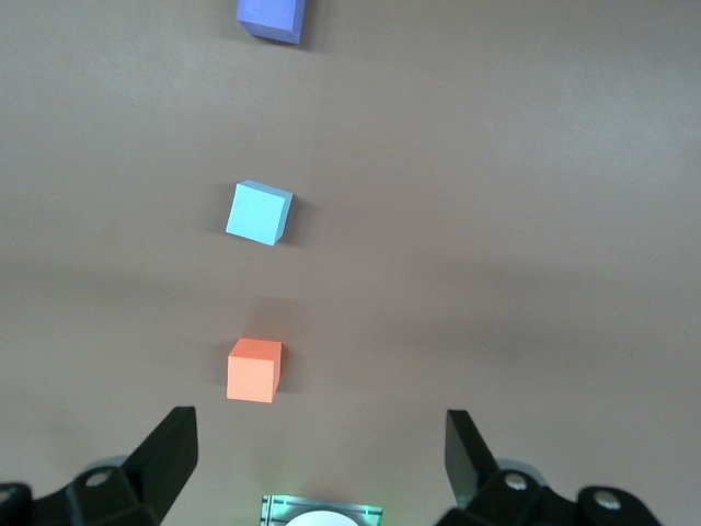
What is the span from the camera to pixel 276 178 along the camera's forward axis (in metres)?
0.55

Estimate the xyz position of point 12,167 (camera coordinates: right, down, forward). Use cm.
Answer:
(-43.8, -12.5, 54.0)

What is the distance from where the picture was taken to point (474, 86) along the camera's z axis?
516mm

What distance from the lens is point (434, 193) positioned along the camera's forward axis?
21.67 inches

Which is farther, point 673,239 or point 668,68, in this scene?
point 673,239

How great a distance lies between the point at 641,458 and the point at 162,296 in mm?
766

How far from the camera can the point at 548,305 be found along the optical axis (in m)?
0.59

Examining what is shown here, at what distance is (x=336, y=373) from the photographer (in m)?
0.62

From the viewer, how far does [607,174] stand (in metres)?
0.54

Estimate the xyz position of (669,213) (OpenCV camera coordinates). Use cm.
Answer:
(42.0, -6.8, 55.7)

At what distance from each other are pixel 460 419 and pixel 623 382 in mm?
623

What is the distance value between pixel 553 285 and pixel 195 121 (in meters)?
0.52

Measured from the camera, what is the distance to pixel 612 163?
540 mm

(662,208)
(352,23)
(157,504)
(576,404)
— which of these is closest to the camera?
(157,504)

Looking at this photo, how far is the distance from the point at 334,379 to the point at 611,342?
405 mm

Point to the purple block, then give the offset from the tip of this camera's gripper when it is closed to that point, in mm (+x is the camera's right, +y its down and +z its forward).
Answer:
(273, 19), offset (-74, -318, 279)

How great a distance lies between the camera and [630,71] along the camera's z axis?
51.2cm

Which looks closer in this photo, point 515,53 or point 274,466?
point 515,53
